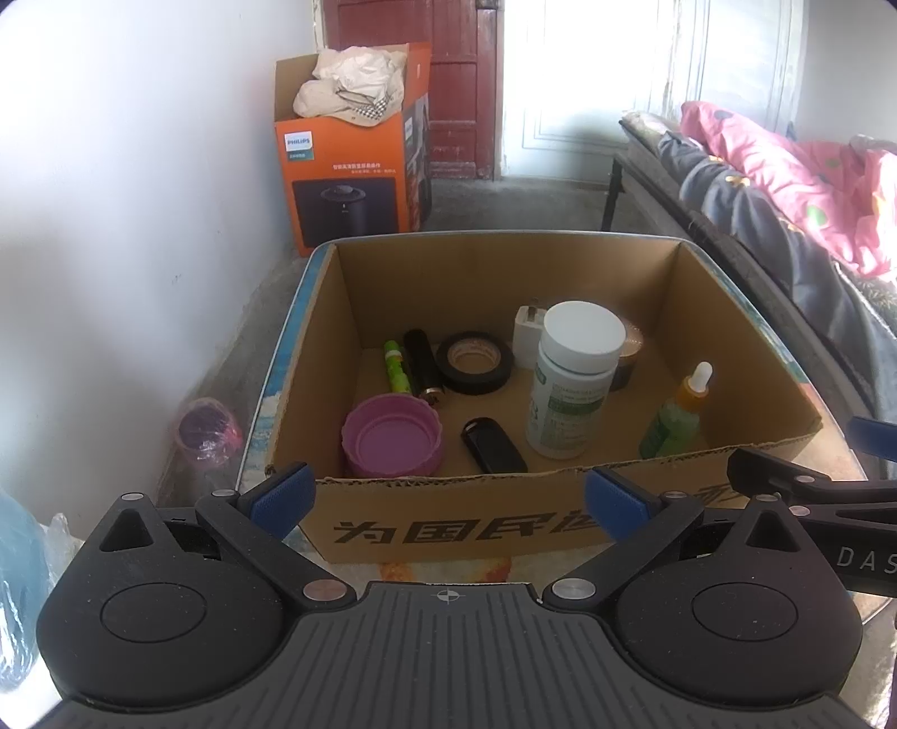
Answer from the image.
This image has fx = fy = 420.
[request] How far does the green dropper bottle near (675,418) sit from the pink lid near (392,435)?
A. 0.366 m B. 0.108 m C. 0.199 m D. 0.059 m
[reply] C.
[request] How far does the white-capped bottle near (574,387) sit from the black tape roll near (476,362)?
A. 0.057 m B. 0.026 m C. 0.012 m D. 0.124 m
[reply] D.
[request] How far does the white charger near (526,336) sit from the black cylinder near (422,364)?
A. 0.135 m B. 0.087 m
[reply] B.
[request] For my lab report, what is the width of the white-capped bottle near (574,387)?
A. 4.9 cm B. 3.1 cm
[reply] A.
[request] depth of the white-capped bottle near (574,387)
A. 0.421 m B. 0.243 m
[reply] B.
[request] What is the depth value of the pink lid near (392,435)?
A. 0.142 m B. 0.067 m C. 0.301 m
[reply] C.
